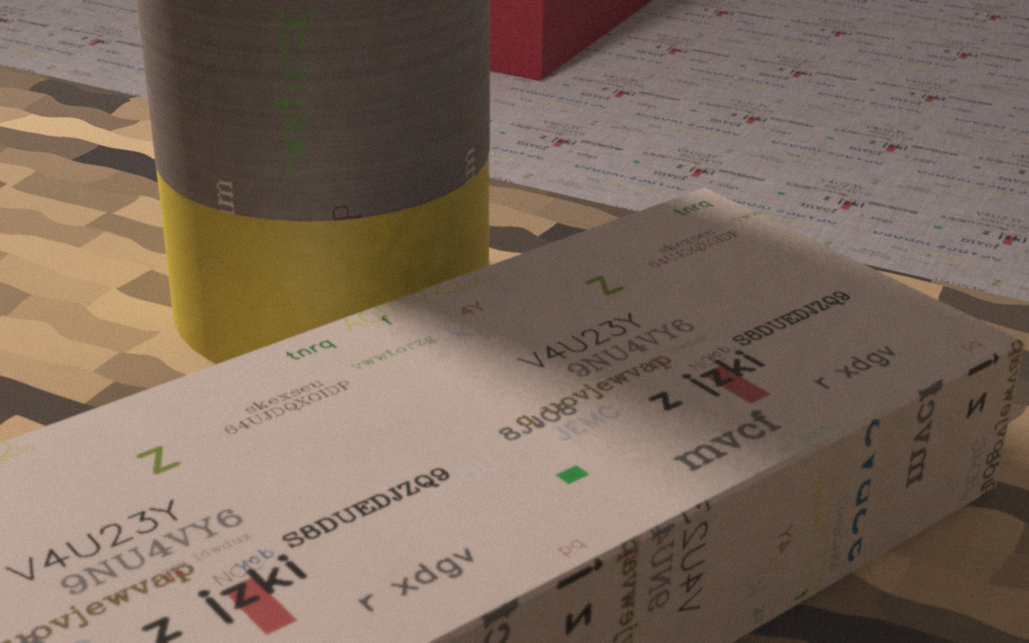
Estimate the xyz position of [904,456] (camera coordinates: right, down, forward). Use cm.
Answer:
(7.1, 2.5, 28.9)

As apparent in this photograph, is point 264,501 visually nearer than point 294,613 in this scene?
No

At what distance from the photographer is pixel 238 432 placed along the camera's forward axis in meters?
0.270

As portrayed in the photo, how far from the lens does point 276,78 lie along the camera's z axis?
1.032 ft

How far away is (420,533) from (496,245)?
170 mm

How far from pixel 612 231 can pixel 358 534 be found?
114 mm

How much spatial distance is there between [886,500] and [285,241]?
0.438ft

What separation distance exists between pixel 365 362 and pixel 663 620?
0.073 m

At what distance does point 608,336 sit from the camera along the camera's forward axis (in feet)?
0.983

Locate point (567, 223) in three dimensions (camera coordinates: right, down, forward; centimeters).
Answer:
(1.4, -2.6, 42.0)

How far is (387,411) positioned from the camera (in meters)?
0.276

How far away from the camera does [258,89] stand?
1.037ft

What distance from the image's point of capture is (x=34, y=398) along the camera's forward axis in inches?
13.54

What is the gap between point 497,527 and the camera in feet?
0.815

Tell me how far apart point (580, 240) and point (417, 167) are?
0.123 feet

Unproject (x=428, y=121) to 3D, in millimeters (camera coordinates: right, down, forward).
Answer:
(-18, -42, 330)

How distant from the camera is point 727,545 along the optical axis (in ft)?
0.864

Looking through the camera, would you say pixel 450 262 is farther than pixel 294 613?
Yes

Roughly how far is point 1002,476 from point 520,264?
0.352 ft

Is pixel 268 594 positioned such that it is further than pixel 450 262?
No

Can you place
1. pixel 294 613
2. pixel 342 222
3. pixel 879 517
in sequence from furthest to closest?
pixel 342 222
pixel 879 517
pixel 294 613

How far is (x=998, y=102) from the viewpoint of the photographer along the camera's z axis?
2.231 metres

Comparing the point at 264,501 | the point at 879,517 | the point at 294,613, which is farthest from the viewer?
the point at 879,517
